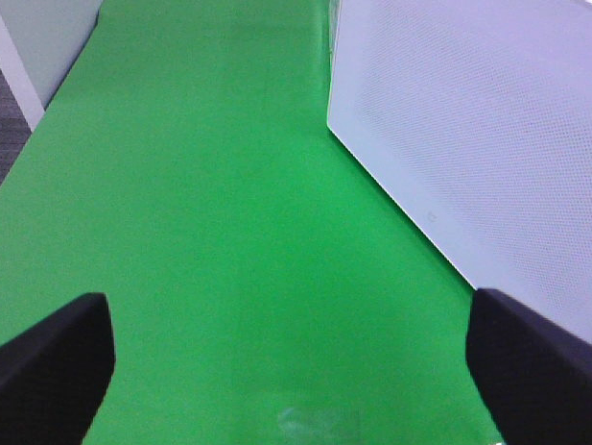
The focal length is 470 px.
From where the picture was taken, the white dotted panel @ 467,137 is about 13.7 inches away.
Taking depth into account, the white dotted panel @ 467,137 and the spot at 557,207 are 3.2 inches apart.
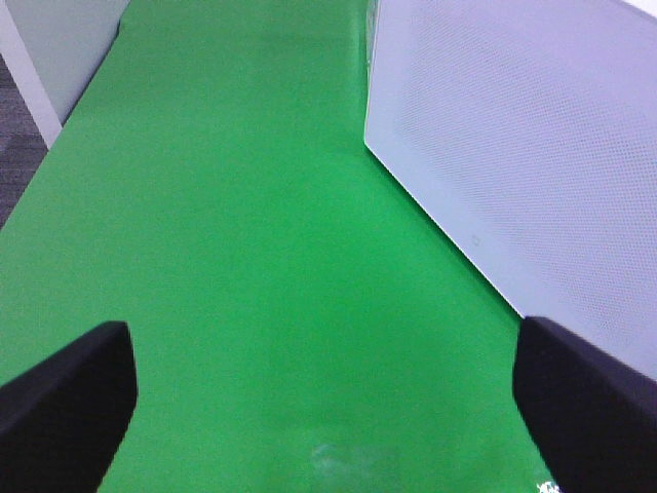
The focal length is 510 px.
From where the picture was taken, the door @ 513,154 is about 13.8 inches away.
Taking depth into account, the spot at 342,165 and the door @ 513,154 are 8.6 inches apart.
